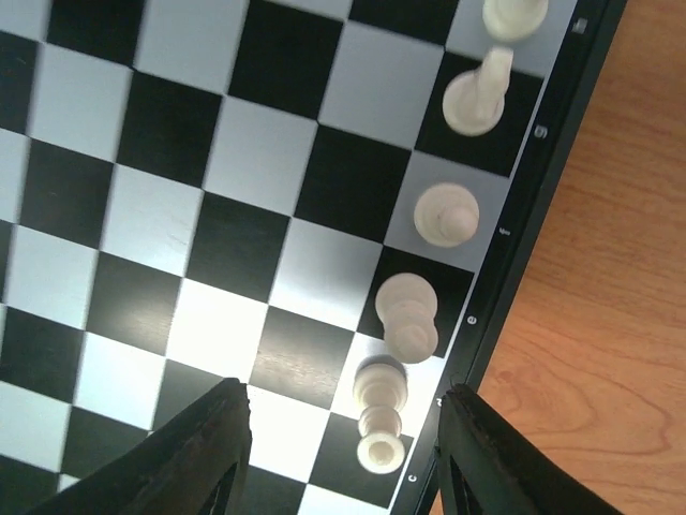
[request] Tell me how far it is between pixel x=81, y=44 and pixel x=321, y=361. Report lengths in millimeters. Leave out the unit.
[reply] 133
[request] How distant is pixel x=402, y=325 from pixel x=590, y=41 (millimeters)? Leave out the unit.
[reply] 102
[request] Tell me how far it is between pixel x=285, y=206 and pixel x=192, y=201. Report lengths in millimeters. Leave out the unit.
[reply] 32
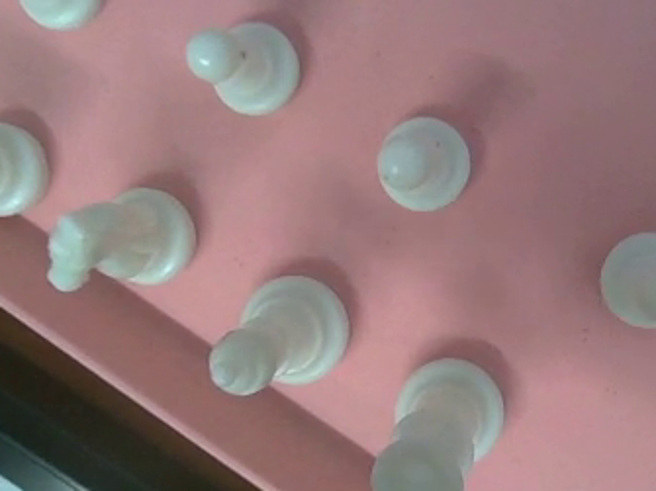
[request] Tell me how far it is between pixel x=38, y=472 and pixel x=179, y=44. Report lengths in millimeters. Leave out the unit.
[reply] 84
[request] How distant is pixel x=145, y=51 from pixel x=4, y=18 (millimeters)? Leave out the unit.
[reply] 30
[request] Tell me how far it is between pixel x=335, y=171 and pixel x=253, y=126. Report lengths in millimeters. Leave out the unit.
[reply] 17
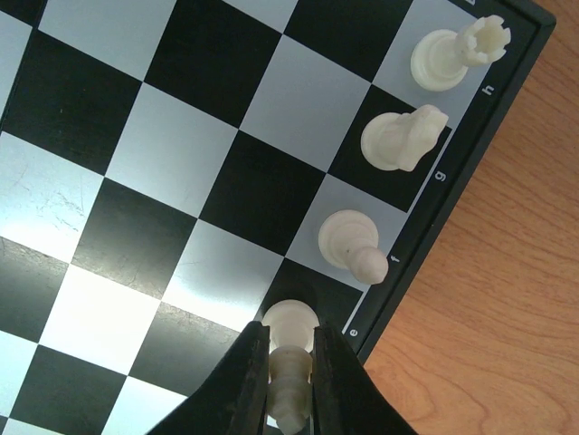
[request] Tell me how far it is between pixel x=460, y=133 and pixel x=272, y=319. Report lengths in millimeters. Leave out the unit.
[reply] 88
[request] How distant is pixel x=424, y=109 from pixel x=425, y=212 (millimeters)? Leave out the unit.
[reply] 44
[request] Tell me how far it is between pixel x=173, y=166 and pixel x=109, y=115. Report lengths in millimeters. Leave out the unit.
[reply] 24
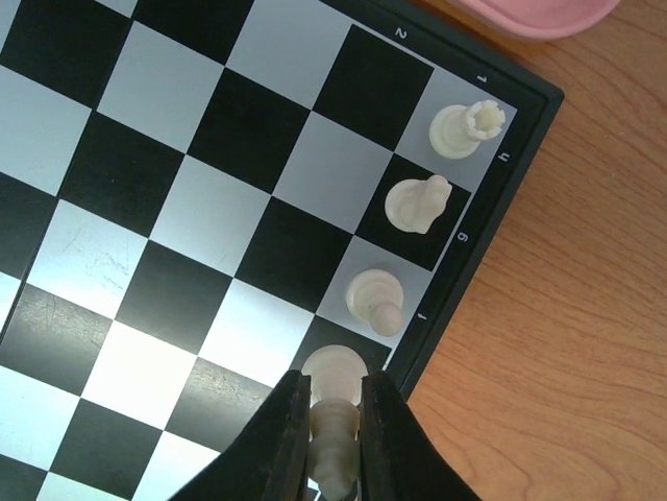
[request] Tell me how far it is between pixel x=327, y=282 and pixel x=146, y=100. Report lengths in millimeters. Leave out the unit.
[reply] 86
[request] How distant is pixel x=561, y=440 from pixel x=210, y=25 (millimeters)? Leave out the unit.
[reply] 218
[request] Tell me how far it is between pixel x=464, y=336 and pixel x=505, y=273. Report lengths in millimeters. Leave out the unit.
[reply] 31
